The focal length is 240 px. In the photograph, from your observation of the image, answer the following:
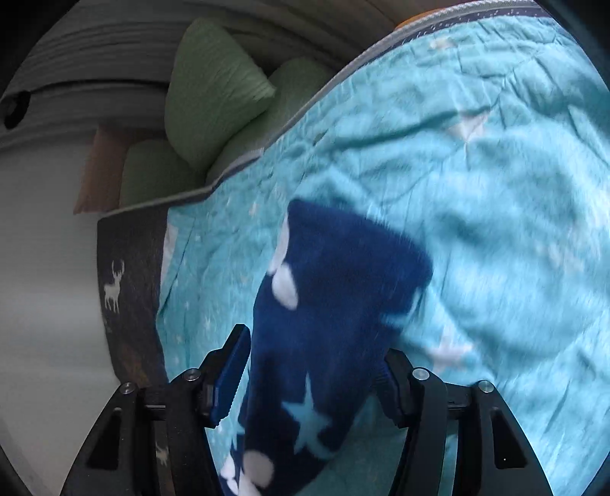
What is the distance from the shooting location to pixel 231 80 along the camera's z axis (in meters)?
0.376

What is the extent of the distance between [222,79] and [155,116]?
666 millimetres

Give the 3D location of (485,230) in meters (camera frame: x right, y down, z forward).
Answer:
(0.058, -0.012, 0.060)

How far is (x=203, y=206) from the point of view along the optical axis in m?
0.617

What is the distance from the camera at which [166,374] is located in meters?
0.730

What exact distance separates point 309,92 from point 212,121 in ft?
0.835

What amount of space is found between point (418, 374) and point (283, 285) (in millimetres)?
82

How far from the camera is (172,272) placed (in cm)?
65.7

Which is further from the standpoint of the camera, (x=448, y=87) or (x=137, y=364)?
(x=137, y=364)

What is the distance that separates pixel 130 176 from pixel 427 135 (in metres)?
1.120

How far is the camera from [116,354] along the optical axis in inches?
32.39

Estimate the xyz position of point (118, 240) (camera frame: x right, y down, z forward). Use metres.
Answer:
(-0.794, -0.110, 0.762)

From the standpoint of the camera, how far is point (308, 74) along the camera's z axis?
0.455m

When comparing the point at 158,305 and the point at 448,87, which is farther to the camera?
the point at 158,305

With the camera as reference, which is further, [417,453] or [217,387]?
[217,387]

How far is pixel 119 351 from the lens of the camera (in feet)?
2.669

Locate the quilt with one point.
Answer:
[495, 171]

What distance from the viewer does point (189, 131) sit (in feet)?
1.898
